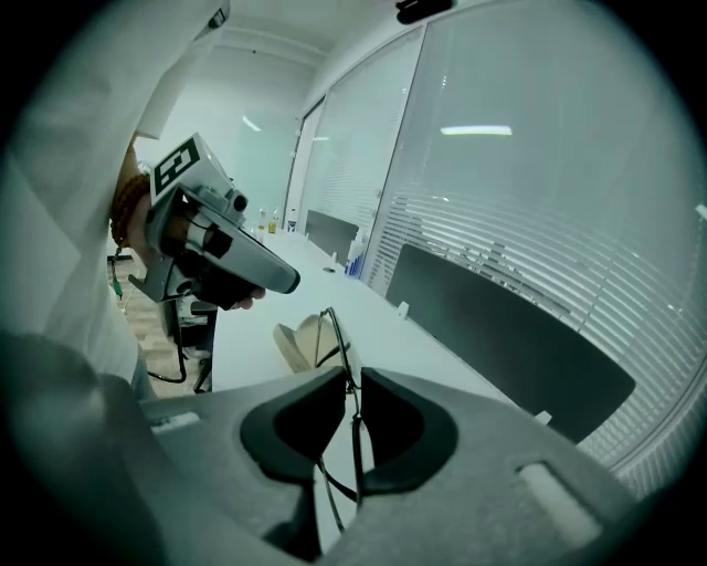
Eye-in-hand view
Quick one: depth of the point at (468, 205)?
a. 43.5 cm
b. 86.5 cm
a. 43.5 cm
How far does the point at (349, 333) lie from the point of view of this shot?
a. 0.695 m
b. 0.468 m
b. 0.468 m
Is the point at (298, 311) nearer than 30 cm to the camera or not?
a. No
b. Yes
a. No
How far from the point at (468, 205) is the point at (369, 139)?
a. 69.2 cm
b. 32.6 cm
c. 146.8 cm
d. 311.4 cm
a. 69.2 cm
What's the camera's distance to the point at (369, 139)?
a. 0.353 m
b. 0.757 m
b. 0.757 m
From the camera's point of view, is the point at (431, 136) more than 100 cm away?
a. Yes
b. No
b. No
